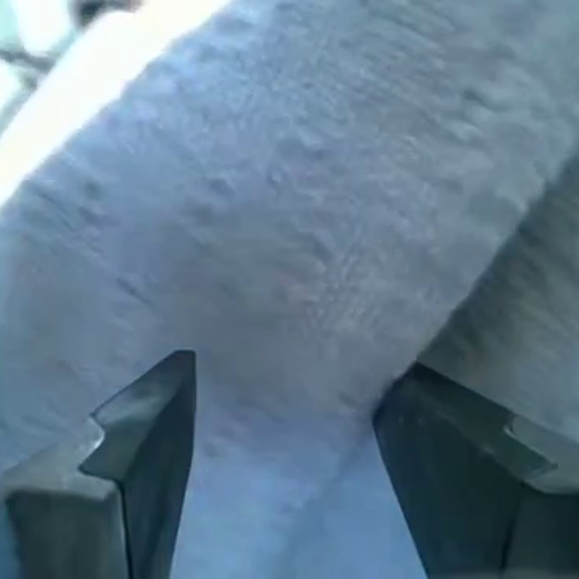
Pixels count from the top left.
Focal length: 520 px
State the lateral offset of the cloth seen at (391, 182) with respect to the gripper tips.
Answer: Should be 1.8 cm to the right.
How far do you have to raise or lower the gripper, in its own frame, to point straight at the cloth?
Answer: Estimate: 4.1 cm up.
